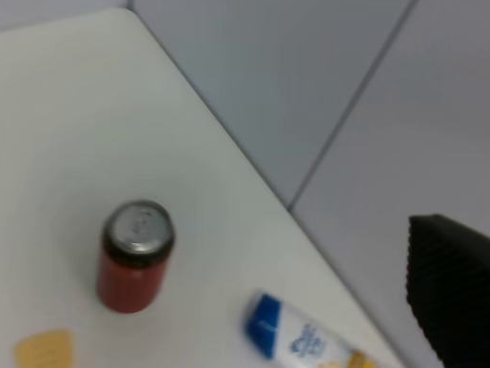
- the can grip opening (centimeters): 6
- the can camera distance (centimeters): 49
